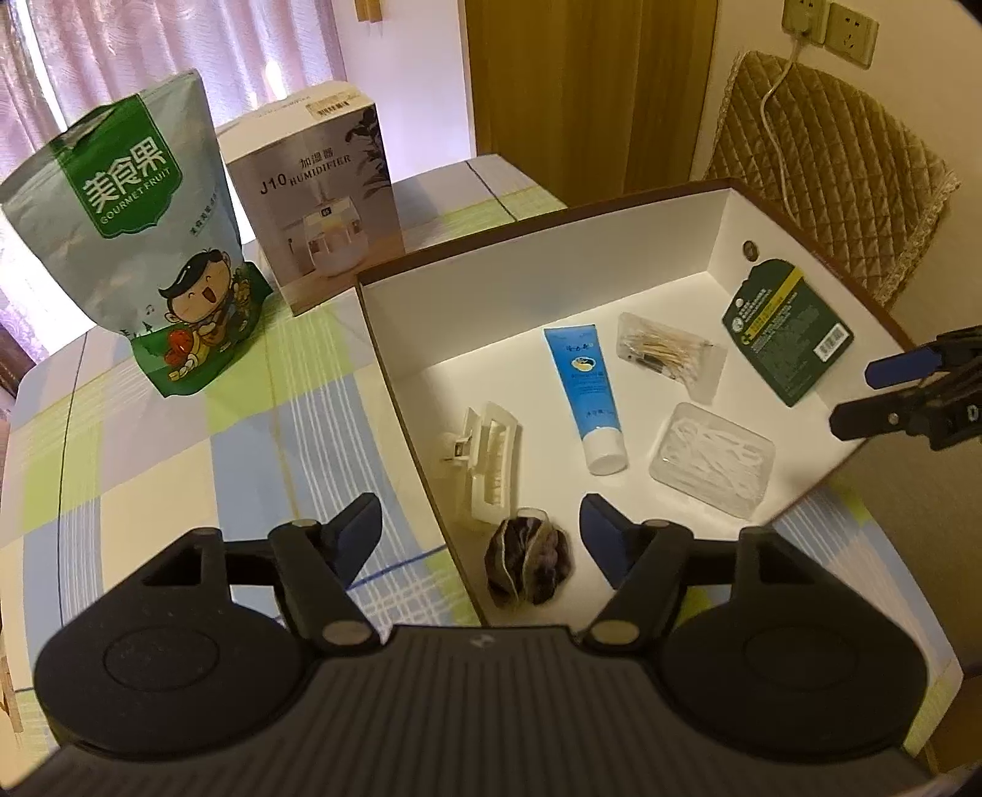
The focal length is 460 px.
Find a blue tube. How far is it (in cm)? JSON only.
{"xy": [586, 389], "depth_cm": 32.9}
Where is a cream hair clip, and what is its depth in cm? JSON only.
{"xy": [488, 457], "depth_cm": 28.7}
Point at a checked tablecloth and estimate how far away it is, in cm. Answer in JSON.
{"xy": [184, 441], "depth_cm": 34.8}
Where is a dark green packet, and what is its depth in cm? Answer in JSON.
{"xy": [785, 331], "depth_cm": 32.0}
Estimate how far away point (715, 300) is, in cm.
40.1
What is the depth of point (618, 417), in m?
0.336
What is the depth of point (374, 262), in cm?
43.5
